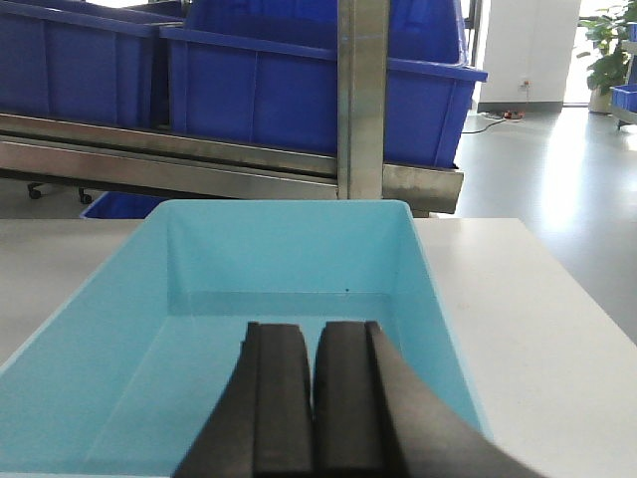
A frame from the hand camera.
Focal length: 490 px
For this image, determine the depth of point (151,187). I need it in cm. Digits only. 70.4
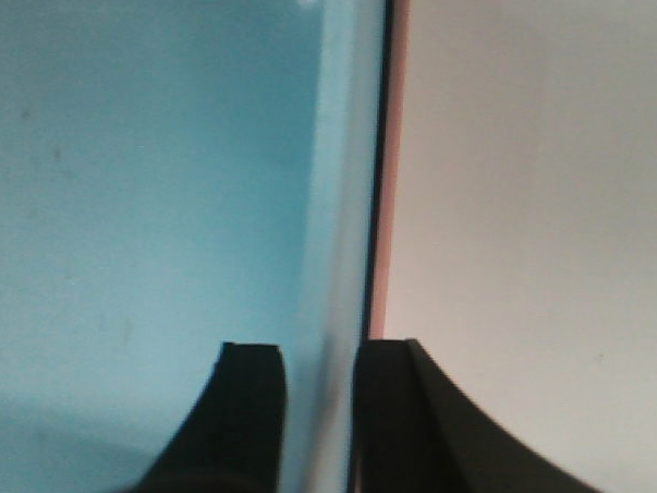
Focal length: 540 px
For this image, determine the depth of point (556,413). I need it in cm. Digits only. 24.9
